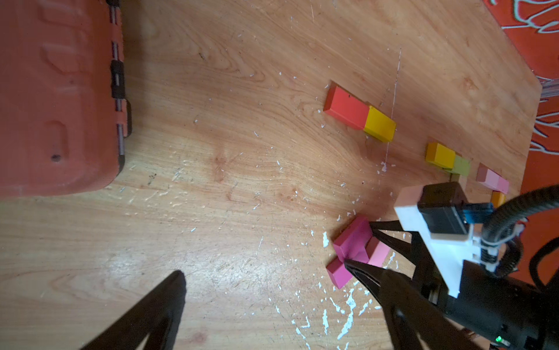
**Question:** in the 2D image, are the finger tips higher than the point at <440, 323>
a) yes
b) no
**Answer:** a)

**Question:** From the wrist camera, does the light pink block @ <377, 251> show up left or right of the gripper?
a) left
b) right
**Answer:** b)

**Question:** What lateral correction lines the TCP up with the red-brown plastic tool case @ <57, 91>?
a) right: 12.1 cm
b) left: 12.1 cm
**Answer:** b)

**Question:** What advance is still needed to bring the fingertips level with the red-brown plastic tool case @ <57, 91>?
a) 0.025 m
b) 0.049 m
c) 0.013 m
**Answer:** b)

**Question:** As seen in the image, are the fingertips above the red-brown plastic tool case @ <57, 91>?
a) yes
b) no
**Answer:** b)

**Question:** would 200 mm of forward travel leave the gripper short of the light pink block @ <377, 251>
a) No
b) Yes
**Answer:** a)

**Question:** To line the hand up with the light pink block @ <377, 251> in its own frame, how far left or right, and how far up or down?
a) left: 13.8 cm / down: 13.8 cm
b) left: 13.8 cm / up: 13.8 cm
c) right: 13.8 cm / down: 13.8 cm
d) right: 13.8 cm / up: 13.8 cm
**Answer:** c)

